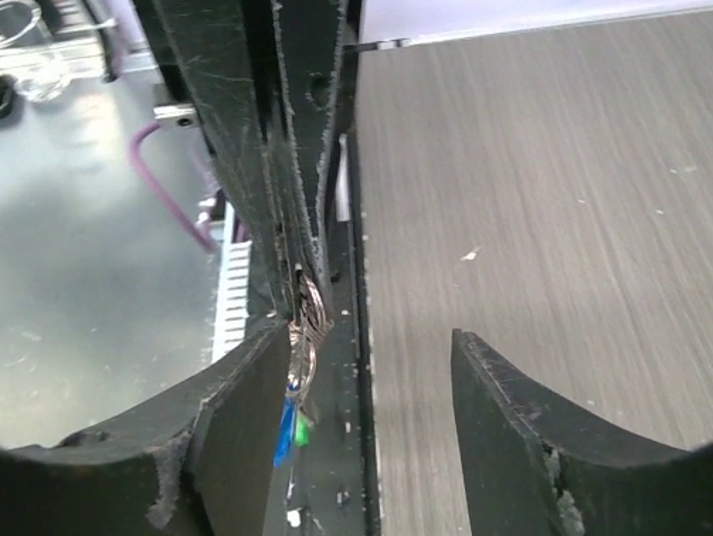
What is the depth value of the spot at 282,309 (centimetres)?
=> Maybe 19.2 centimeters.
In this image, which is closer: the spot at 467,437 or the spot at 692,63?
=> The spot at 467,437, I think.
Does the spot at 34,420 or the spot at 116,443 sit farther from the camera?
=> That's the spot at 34,420.
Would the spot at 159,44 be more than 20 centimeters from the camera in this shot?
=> no
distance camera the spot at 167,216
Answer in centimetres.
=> 59.0 centimeters or so.
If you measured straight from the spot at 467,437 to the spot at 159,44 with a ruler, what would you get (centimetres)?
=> Roughly 14.6 centimeters.
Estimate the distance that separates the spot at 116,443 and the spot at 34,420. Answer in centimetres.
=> Just about 49.7 centimeters.
